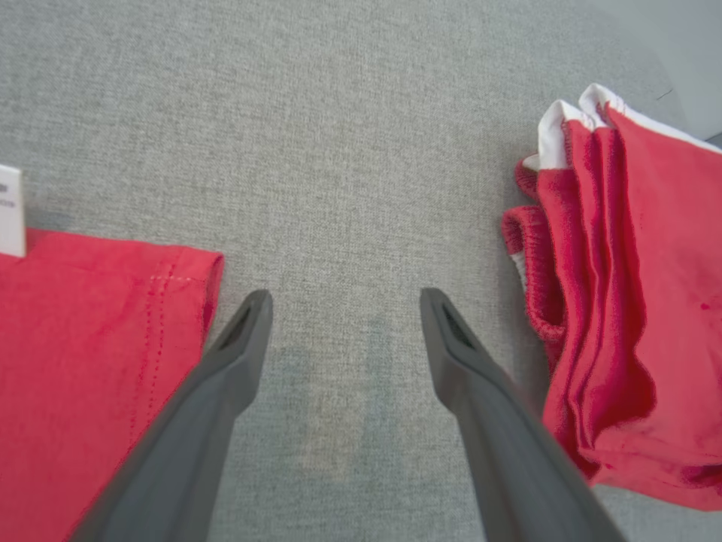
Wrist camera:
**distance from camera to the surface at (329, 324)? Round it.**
Roughly 0.14m.

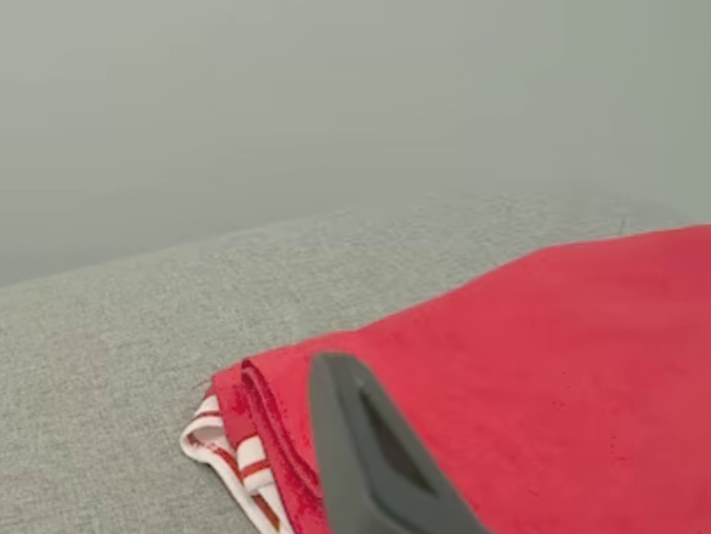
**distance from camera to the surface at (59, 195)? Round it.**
Roughly 0.66m.

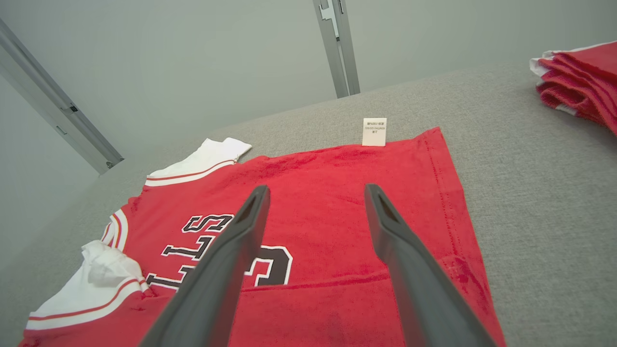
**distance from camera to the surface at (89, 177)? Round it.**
Roughly 0.88m.

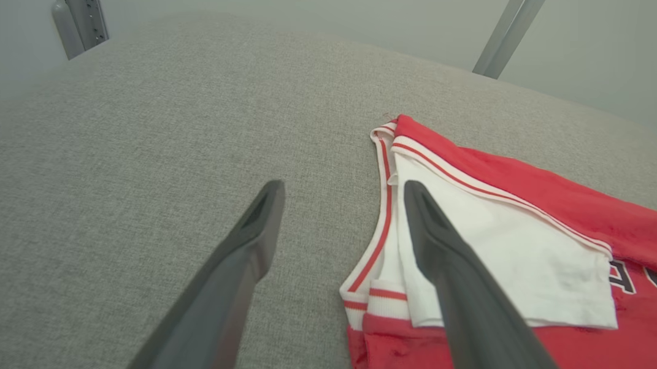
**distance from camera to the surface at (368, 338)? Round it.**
Roughly 0.14m.

